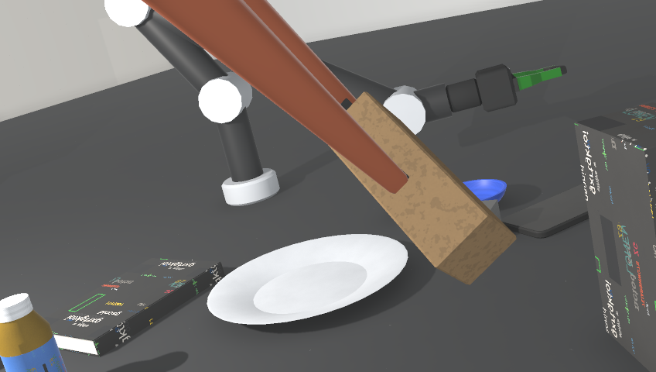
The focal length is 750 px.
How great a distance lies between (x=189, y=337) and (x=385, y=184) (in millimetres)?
549

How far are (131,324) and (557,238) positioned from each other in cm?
44.8

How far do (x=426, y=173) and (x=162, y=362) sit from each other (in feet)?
1.67

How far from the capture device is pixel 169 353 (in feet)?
2.37

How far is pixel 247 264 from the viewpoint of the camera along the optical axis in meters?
0.86

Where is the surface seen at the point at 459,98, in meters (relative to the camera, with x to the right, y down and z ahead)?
(0.194, -0.130, 1.115)

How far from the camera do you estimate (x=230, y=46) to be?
0.23 meters

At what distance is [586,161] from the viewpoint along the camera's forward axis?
1.731 ft

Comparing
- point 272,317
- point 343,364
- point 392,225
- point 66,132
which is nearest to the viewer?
point 343,364

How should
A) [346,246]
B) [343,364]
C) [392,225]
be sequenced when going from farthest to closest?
[392,225] > [346,246] > [343,364]

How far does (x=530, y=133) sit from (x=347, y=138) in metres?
1.00

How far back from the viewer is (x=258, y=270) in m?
0.85

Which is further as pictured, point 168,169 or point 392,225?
point 168,169

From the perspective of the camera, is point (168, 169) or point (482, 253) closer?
point (482, 253)

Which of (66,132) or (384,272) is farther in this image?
(66,132)

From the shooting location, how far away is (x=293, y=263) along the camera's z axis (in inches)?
33.79

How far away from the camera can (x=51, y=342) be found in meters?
0.67

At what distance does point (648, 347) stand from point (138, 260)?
71.6 centimetres

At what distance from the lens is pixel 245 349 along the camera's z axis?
2.277 feet

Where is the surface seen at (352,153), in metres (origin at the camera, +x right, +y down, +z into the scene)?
(0.008, -0.010, 0.240)

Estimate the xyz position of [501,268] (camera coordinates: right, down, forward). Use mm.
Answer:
(168, 80, 730)

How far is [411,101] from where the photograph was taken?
1.11 metres

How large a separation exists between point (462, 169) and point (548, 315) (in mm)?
486
